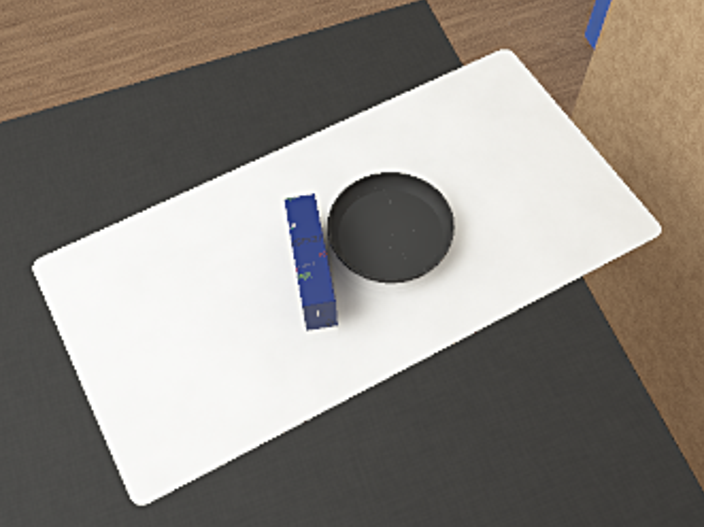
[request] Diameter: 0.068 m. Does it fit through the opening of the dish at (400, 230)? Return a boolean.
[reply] True
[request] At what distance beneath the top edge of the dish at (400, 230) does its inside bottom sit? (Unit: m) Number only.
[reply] 0.017
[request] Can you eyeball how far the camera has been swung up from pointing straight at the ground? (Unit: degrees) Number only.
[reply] 30
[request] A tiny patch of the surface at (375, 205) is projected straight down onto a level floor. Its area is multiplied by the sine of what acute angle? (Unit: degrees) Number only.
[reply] 89
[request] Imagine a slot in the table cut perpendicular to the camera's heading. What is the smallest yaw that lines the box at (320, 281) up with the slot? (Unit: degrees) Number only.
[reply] 80
